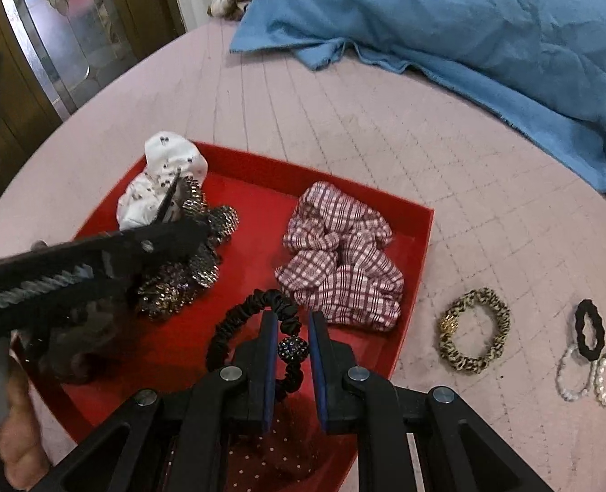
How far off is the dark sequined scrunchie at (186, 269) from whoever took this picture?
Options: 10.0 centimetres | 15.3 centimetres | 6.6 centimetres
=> 15.3 centimetres
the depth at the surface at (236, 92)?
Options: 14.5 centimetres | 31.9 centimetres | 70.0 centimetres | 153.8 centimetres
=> 31.9 centimetres
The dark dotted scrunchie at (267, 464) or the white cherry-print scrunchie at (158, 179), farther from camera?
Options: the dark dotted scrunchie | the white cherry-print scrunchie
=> the white cherry-print scrunchie
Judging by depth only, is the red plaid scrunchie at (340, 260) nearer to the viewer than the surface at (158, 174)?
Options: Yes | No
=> Yes
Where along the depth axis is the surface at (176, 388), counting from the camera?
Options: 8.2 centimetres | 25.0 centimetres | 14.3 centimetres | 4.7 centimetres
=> 14.3 centimetres
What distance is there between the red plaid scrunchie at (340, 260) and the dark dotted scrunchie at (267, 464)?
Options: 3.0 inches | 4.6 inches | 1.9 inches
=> 4.6 inches
